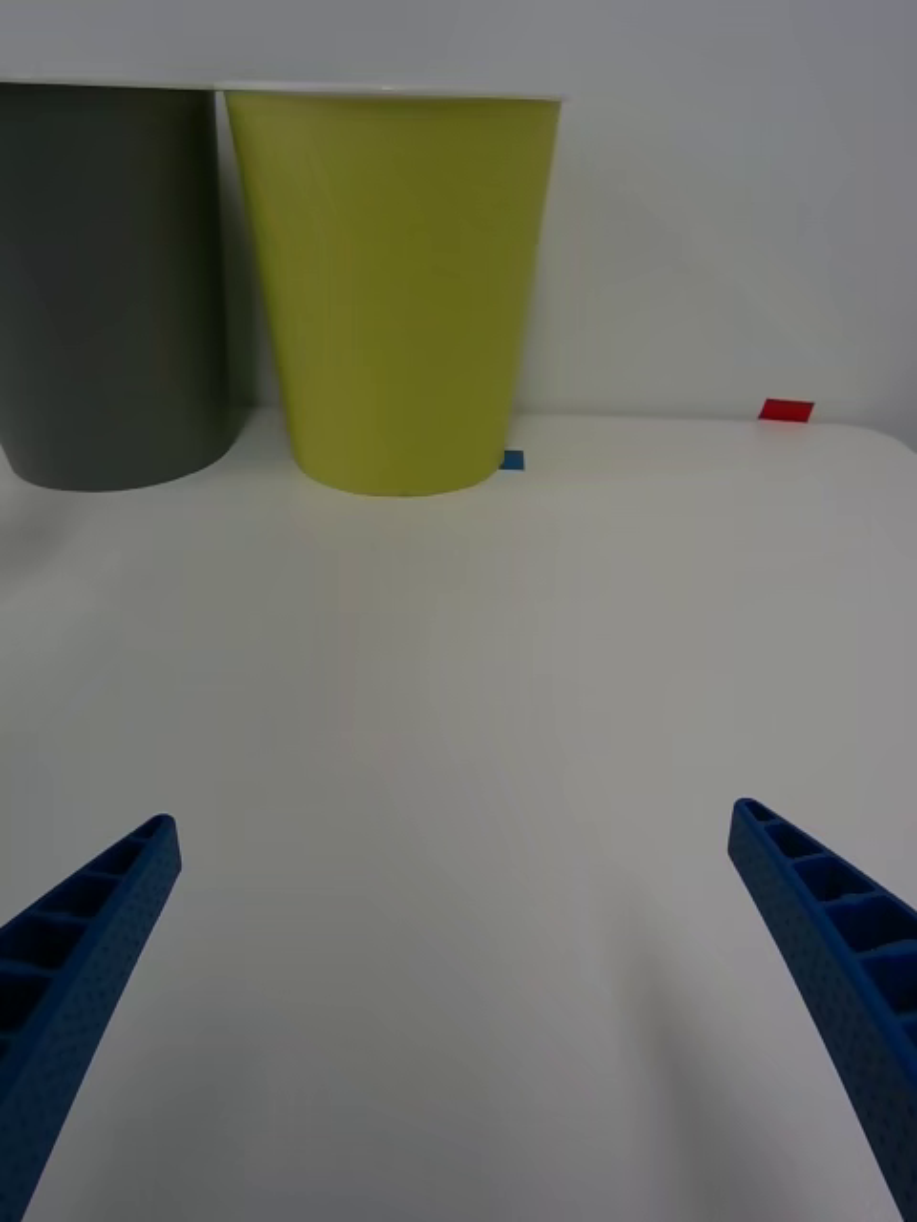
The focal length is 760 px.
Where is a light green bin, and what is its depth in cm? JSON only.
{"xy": [398, 287], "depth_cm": 43.2}
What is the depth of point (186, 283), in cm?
48.8
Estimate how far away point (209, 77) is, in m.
0.539
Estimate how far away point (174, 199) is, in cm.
45.7
